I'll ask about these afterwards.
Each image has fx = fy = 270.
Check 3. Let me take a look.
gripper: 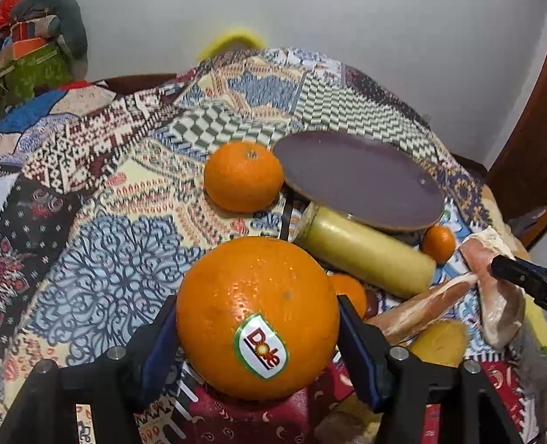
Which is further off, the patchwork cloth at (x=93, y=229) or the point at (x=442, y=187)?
point at (x=442, y=187)
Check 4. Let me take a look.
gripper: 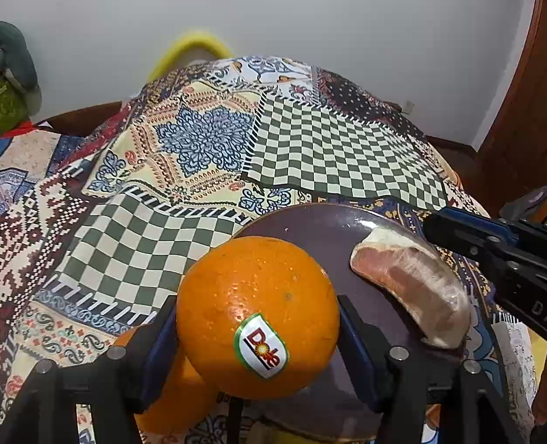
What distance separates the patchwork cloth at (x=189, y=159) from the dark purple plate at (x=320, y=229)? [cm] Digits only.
16.0
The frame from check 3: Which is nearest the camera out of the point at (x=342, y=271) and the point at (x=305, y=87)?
point at (x=342, y=271)
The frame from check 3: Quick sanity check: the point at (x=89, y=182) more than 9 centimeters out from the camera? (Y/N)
Y
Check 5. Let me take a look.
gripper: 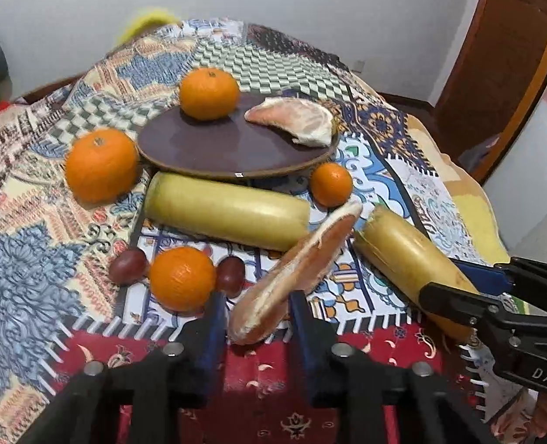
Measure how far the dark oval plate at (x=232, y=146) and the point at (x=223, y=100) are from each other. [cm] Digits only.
6.0
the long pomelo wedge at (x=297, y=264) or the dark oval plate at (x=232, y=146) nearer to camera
long pomelo wedge
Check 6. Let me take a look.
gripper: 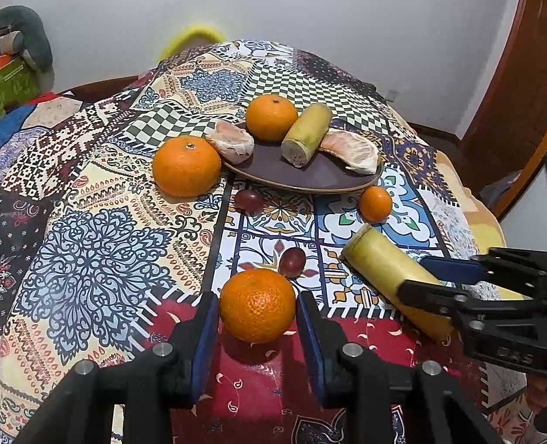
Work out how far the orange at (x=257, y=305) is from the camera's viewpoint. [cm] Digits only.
10.9
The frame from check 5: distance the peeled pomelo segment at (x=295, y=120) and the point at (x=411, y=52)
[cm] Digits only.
194.4
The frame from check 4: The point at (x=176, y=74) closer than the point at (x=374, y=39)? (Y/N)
Y
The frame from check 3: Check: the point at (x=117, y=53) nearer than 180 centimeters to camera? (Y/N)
Y
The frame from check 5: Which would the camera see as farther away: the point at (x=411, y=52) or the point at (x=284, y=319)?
point at (x=411, y=52)
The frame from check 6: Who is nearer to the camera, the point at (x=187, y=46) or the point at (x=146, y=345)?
point at (x=146, y=345)
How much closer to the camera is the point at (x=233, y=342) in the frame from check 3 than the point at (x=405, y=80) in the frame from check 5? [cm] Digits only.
161.9
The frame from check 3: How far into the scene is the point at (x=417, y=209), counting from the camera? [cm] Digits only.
24.1
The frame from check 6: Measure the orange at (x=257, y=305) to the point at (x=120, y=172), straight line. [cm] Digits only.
20.8
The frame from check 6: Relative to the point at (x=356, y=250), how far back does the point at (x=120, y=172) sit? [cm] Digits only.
3.4
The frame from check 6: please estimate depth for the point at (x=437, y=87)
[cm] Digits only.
153.5
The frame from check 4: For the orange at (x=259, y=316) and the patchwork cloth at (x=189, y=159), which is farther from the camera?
patchwork cloth
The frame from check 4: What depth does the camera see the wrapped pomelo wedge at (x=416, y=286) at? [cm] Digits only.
17.3
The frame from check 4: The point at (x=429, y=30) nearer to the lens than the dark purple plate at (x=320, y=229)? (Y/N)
N
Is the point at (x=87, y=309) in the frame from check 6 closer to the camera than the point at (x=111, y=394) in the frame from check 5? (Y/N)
N
